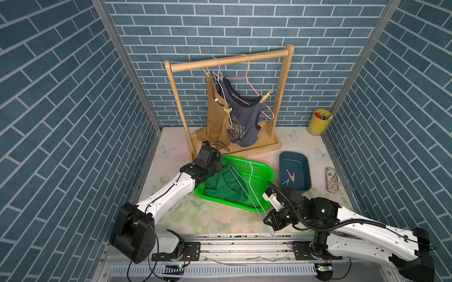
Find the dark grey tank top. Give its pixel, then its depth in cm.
(244, 127), 100.1 cm
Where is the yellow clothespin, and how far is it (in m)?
(264, 99), 0.771 m
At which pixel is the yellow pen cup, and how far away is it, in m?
(320, 118), 1.157 m
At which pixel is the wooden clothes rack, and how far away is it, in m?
(272, 142), 1.156 m
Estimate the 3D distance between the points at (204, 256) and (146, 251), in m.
0.384
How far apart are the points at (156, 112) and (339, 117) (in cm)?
119.3
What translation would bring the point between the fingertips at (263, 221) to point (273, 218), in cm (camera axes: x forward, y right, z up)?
-9.2, 2.0, 5.0
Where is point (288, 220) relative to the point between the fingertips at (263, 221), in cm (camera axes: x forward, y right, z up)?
-10.6, 6.8, 5.1
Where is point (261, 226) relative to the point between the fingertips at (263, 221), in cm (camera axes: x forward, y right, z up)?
11.9, 1.0, -7.8
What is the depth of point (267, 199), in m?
0.675
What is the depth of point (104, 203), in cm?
75.4
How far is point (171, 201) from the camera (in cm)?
49.6
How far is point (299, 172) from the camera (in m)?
0.997
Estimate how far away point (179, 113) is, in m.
0.810
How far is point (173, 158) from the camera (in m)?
1.109
